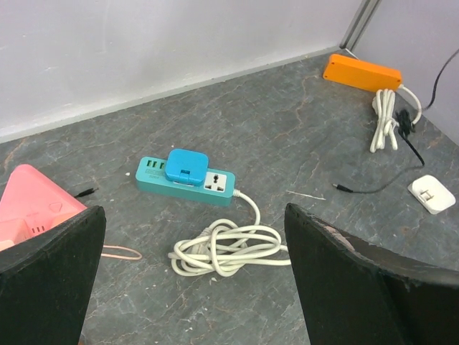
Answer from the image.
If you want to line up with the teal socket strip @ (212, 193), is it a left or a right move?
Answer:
Right.
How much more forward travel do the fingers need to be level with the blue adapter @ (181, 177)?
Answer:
22.1 centimeters.
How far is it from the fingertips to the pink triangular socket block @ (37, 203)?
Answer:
34.0 centimeters.
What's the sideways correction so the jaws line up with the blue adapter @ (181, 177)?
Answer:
2.3 centimeters left.
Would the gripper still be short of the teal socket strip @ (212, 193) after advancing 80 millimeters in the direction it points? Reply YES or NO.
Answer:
YES.
